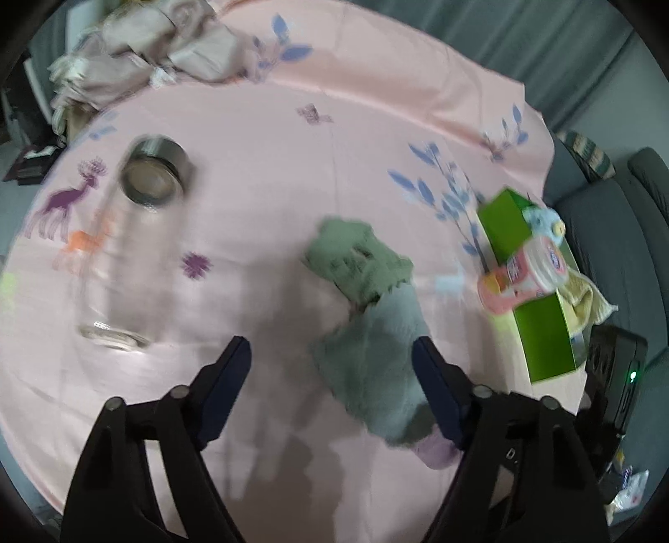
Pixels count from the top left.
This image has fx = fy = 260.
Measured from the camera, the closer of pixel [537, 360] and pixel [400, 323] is pixel [400, 323].
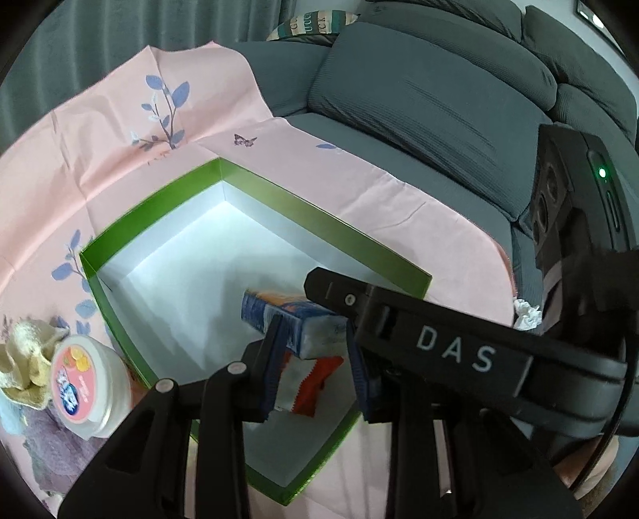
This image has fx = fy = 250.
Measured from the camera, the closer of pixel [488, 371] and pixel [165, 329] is pixel [488, 371].
